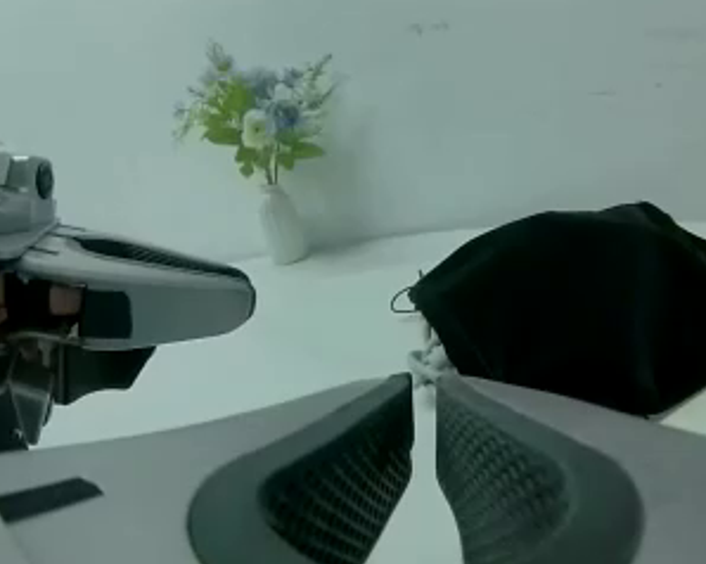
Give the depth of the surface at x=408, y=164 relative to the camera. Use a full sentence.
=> The depth of the surface at x=408, y=164 is 53.3 cm.
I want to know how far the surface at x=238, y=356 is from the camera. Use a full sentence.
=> The z-distance from the camera to the surface at x=238, y=356 is 37.2 cm.
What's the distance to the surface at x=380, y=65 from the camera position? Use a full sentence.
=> The surface at x=380, y=65 has a depth from the camera of 47.3 cm.
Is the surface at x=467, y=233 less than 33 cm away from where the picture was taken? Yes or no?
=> no
